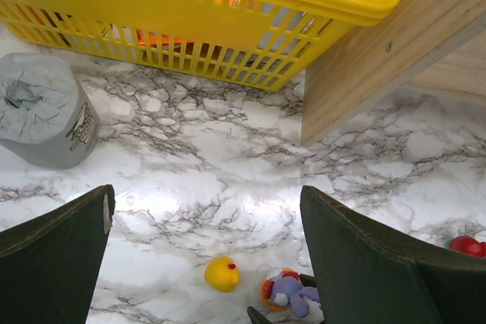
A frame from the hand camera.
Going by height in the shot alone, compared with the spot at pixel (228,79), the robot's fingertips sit lower.
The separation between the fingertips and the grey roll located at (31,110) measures 266 mm.
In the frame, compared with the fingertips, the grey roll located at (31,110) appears higher.
